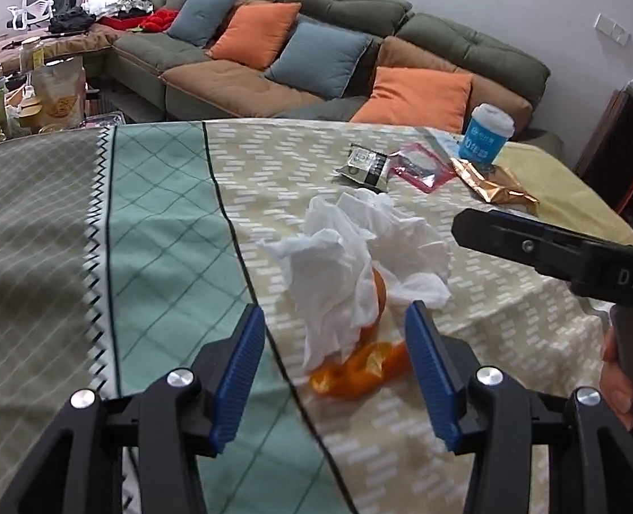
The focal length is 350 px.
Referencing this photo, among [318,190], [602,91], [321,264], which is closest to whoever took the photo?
[321,264]

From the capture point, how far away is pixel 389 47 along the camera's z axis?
1.245 m

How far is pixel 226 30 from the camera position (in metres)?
1.507

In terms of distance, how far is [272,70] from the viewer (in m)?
1.368

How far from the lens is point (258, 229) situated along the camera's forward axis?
229 millimetres

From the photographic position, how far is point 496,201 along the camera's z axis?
13.26 inches

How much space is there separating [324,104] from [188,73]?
631 mm

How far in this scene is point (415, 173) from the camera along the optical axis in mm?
333

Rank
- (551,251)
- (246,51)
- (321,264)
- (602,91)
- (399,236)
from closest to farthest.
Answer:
(551,251) → (321,264) → (399,236) → (602,91) → (246,51)

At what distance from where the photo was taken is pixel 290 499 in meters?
0.120

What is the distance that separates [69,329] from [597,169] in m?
1.527

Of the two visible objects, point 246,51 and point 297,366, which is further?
point 246,51

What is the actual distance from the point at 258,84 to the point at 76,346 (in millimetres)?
1372

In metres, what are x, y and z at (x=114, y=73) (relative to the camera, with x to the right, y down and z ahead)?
(-1.222, -1.038, 1.596)

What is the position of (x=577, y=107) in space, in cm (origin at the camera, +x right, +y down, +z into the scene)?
(115.8, -63.9, 111.9)

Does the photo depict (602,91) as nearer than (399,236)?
No

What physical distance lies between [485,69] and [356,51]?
54.2 centimetres

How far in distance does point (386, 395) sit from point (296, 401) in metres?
0.046

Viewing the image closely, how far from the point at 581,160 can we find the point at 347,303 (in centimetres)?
157.1

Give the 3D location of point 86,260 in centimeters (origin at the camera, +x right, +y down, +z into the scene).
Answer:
(-13.0, 0.6, 16.5)

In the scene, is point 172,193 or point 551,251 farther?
point 172,193

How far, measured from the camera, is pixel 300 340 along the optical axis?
180mm

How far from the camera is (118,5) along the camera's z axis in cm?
170.8
